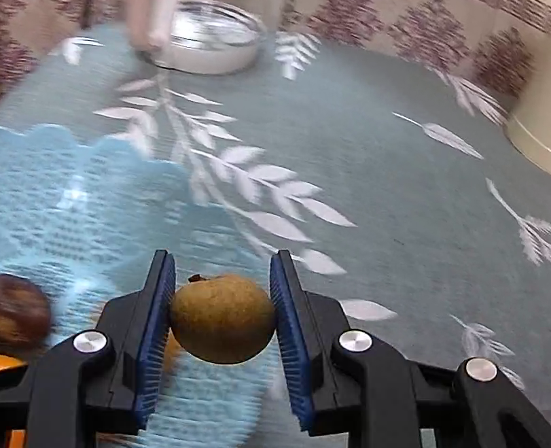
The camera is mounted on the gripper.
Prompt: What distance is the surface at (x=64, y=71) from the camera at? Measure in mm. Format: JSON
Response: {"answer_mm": 363}

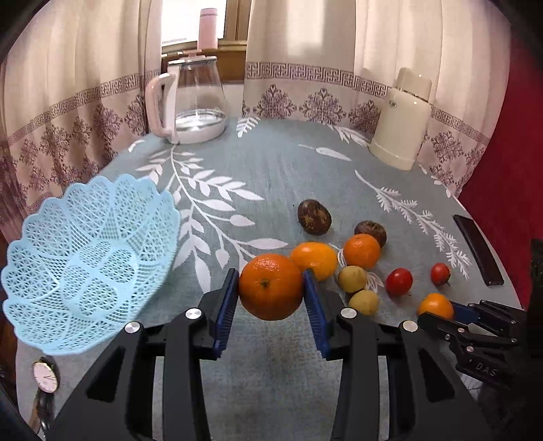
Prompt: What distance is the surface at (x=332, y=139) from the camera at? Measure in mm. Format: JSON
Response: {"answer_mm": 466}

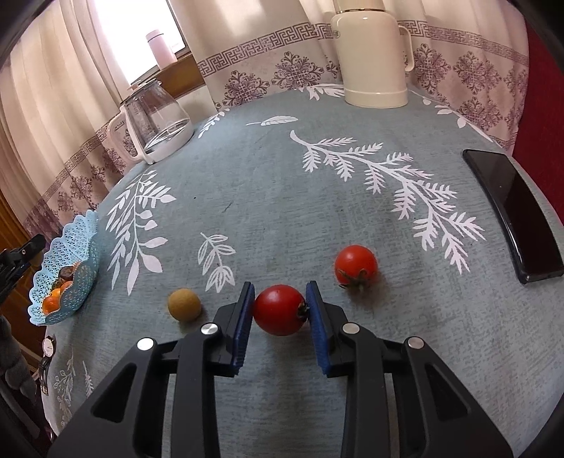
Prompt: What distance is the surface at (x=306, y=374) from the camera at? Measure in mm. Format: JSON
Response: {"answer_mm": 103}

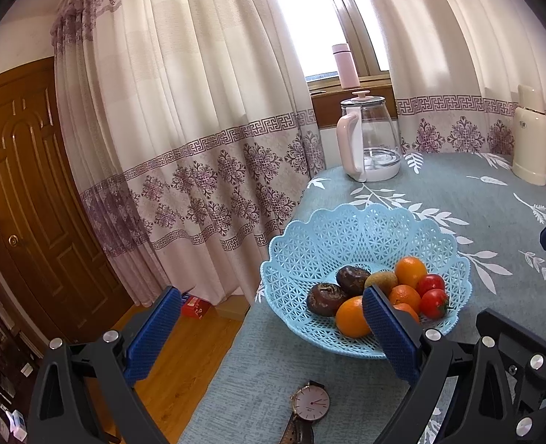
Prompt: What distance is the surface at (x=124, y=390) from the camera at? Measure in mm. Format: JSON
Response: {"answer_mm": 39}

